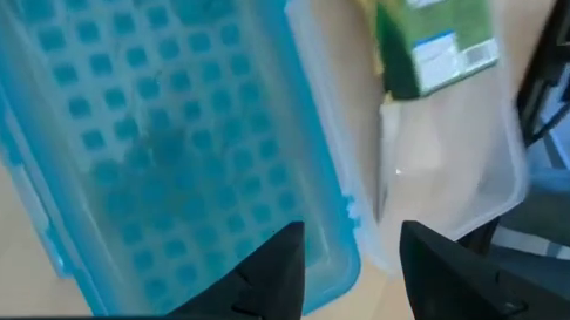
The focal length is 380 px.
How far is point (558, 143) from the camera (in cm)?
142.5
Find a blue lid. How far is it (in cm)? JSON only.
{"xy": [156, 128], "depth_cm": 20.5}
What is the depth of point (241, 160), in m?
0.224
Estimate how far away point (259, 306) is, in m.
0.061
